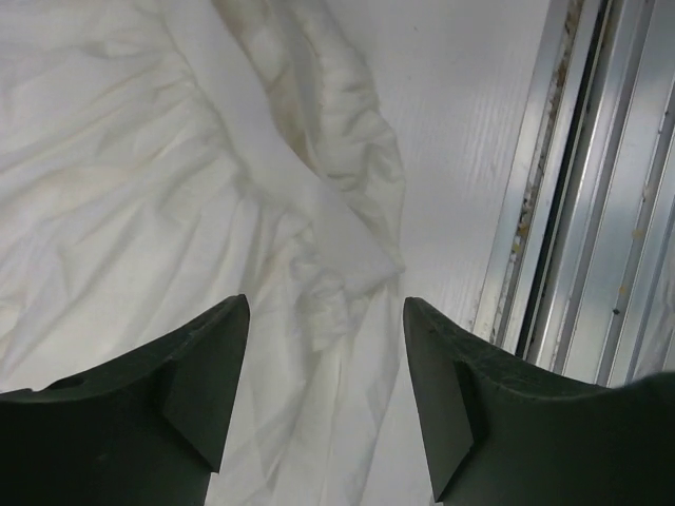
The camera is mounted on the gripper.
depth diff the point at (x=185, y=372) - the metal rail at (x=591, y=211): -7 inches.
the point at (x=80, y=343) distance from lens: 11 inches.
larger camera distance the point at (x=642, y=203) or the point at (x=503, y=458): The point at (x=642, y=203).
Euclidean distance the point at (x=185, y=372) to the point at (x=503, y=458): 3 inches.
